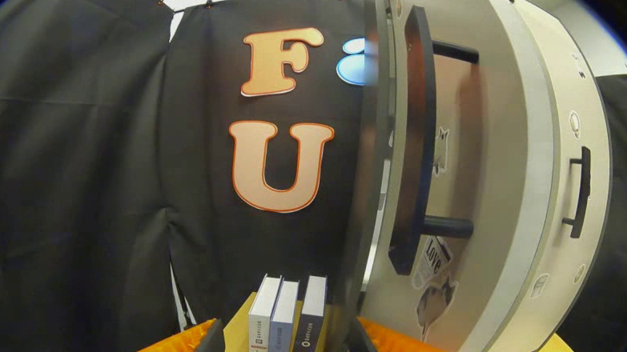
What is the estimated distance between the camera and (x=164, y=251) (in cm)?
73.1

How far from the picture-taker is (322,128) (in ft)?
2.473

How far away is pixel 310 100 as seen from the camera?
768mm

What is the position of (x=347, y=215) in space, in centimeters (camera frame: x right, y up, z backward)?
(10.4, -13.5, -76.5)

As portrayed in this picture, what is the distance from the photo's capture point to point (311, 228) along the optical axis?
77.0 cm

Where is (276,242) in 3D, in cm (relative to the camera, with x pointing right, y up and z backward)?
(-11.5, -23.7, -77.8)

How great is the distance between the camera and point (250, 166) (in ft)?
2.541

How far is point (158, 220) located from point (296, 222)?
46.3 cm

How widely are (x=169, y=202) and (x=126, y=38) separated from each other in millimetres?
683

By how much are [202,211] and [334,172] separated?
45.4 centimetres

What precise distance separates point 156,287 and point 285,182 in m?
0.615

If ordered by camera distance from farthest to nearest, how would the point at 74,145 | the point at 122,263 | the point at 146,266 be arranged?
1. the point at 146,266
2. the point at 122,263
3. the point at 74,145

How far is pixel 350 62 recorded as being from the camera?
0.756m

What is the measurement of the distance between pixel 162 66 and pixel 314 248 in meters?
0.907

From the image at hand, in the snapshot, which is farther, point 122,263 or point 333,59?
point 333,59

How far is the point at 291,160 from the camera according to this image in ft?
2.519

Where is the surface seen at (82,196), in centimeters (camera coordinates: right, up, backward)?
(-59.4, -3.7, -46.1)

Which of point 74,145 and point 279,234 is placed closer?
point 74,145

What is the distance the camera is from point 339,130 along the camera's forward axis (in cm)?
76.0

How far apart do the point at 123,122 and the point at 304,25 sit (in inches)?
28.46

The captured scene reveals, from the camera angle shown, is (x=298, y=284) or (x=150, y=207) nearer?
(x=298, y=284)

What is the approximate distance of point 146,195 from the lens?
68.7 cm

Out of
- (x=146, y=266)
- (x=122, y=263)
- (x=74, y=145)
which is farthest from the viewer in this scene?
(x=146, y=266)
